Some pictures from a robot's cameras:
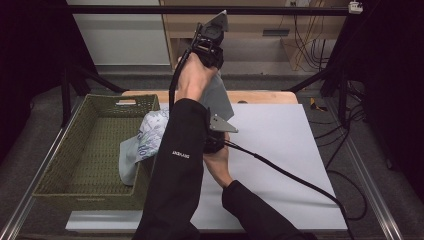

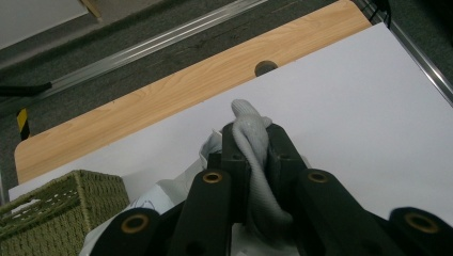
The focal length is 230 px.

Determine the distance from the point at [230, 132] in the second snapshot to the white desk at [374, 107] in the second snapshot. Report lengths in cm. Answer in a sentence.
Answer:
The estimated distance from the white desk at [374, 107] in the second snapshot to the point at [230, 132] in the second snapshot is 40.8 cm.
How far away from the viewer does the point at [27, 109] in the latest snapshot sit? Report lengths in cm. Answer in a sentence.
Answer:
The camera's distance to the point at [27, 109] in the latest snapshot comes out to 118.8 cm.
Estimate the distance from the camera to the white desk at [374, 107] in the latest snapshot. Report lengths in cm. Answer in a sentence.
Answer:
Seen from the camera, the white desk at [374, 107] in the latest snapshot lies at a depth of 41.0 cm.
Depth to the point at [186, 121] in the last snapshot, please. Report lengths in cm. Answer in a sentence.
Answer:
The z-distance from the camera to the point at [186, 121] in the last snapshot is 44.1 cm.
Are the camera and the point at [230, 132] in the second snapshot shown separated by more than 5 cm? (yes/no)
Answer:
yes
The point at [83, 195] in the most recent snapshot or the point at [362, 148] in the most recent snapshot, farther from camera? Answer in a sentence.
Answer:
Given the point at [83, 195] in the most recent snapshot and the point at [362, 148] in the most recent snapshot, the farther one from the lens is the point at [362, 148] in the most recent snapshot.
